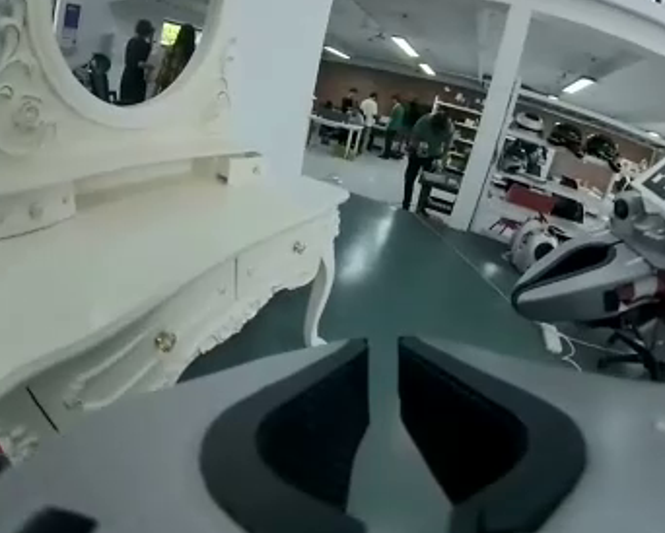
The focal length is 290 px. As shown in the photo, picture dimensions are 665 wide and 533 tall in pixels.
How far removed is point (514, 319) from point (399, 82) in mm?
4972

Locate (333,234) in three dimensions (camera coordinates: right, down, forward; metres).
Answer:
(0.003, -0.109, 1.013)

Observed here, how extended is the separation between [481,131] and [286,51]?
7.866ft

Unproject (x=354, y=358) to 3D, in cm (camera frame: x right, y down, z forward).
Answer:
(0.7, 3.1, 9.9)

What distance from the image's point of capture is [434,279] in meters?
2.18

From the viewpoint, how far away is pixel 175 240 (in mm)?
532

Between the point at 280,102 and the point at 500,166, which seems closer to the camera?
the point at 280,102

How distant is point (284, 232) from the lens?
694 mm

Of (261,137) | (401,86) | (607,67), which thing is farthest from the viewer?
(401,86)

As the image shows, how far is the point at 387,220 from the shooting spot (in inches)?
123.06

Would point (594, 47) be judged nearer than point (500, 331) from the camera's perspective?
No

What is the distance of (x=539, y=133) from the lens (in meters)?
2.46

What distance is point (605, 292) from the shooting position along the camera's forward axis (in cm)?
16.0

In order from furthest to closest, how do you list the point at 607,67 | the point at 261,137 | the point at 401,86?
the point at 401,86 → the point at 607,67 → the point at 261,137

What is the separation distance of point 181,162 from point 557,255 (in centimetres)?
92.2

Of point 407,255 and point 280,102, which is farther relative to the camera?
point 407,255

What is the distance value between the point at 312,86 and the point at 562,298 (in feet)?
4.76

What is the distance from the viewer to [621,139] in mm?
2462

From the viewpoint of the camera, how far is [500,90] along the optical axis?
7.456ft

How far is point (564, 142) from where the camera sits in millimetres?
2353

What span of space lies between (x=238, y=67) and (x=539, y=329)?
2258mm

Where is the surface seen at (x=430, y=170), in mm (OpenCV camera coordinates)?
(1238, -1198, 3423)

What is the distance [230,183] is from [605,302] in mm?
847
